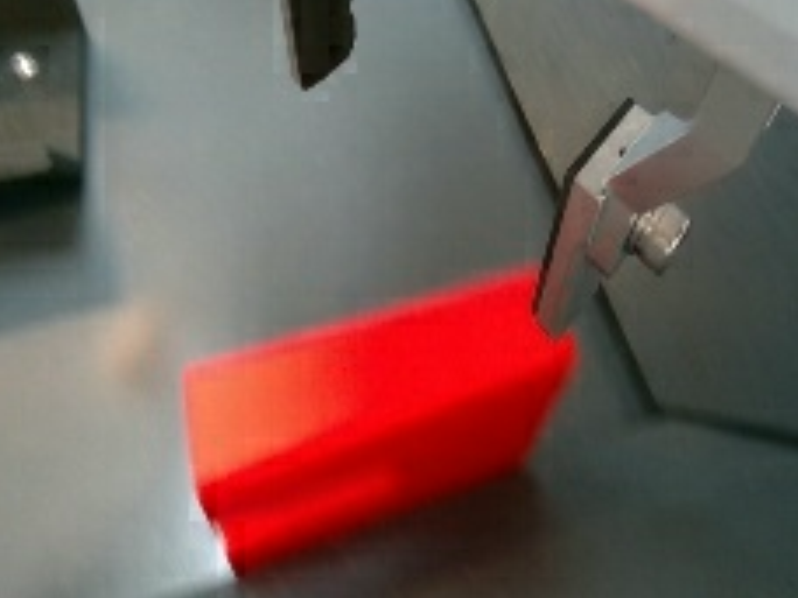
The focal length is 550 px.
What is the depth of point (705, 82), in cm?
21.1
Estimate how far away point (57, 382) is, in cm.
19.8
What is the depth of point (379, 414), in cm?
13.6
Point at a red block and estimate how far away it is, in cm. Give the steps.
Pixel: (320, 435)
Edges: (192, 478), (570, 340)
Apparent size = sqrt((570 - 192)**2 + (478 - 340)**2) = 402 px
Physical size ~ 10.0 cm
Depth = focal length * physical size / apparent size = 550 * 10.0 / 402 = 13.7 cm
